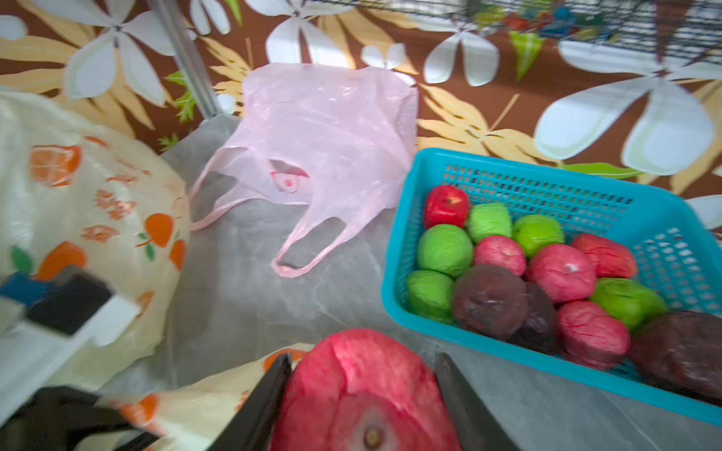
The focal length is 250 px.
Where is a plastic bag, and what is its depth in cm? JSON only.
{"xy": [319, 147], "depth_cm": 40.6}
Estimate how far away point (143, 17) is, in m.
0.505
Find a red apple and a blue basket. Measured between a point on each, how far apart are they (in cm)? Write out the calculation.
Red apple: at (447, 201), depth: about 38.1 cm
Blue basket: at (633, 213), depth: about 35.3 cm
Offset across the image: about 25.0 cm
Depth offset = 38.1 - 35.3 = 2.8 cm
Distance = sqrt(offset across the image^2 + depth offset^2) = sqrt(25.0^2 + 2.8^2) = 25.2 cm
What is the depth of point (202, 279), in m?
0.384
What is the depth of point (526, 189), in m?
0.382
